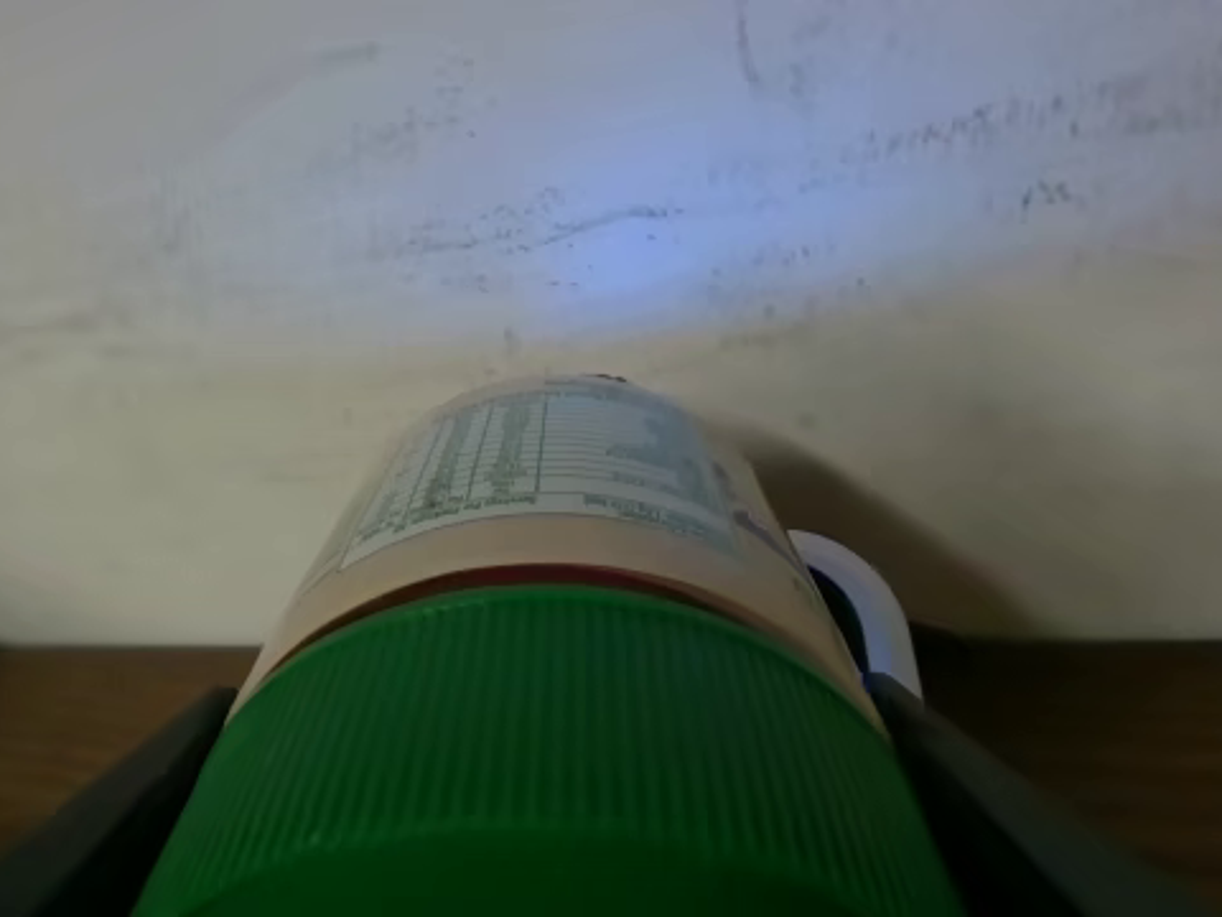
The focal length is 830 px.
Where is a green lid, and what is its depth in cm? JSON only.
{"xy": [535, 750], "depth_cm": 5.5}
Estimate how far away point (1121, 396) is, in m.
0.163
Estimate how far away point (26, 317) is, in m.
0.217
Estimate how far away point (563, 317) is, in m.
0.179
